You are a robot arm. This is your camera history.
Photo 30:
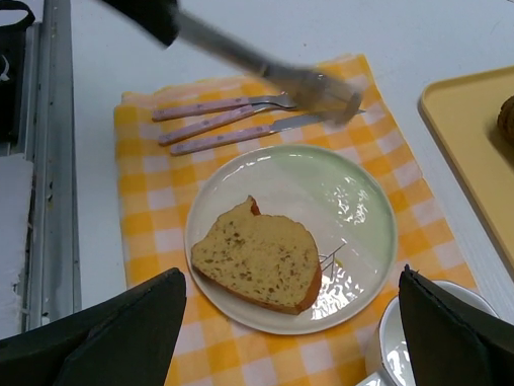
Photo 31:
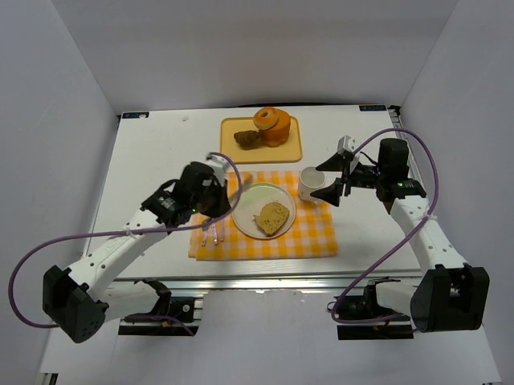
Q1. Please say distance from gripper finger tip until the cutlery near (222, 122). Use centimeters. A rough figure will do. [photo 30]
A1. 36cm

